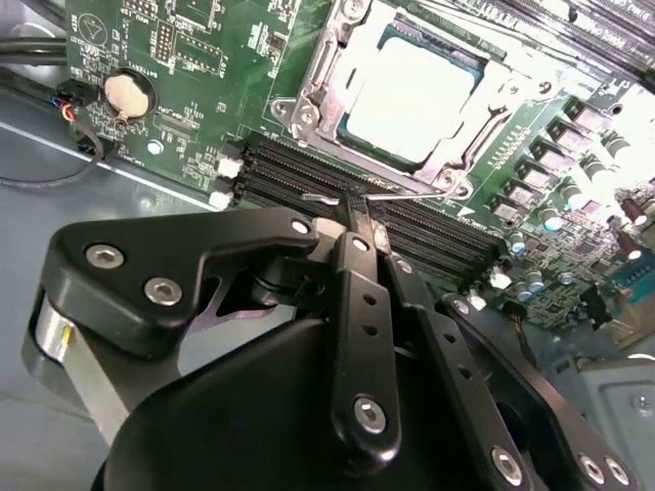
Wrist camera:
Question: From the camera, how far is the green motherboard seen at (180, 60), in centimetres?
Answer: 17.3 centimetres

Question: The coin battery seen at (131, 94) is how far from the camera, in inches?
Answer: 7.1 inches

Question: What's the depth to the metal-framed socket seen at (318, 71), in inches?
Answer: 6.4 inches

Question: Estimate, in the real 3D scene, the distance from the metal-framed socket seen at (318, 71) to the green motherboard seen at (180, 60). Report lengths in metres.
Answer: 0.061 metres

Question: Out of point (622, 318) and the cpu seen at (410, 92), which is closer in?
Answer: The cpu seen at (410, 92)

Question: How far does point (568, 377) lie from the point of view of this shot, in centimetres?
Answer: 20.6 centimetres

